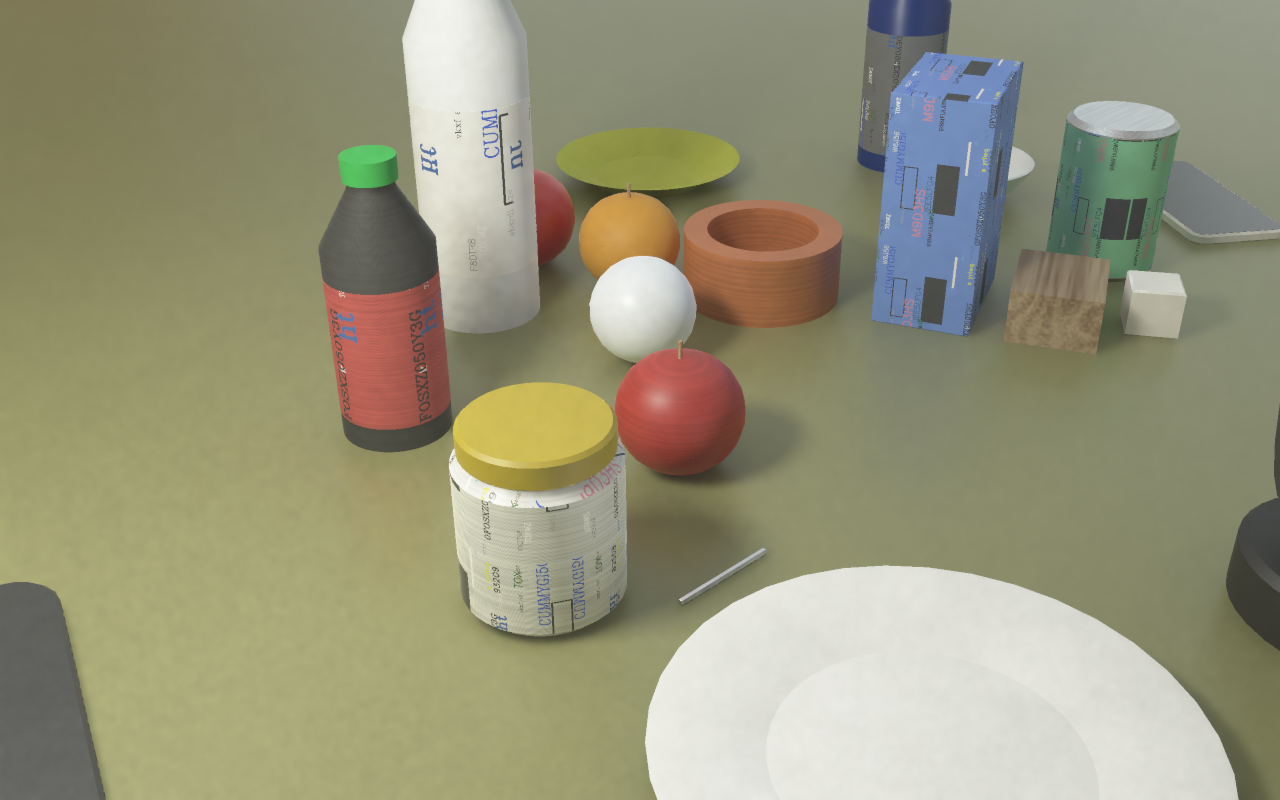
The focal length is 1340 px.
[request] To grasp the jar at x=539, y=508, what opening width is needed? [inches]
[reply] Around 3.0 inches across.
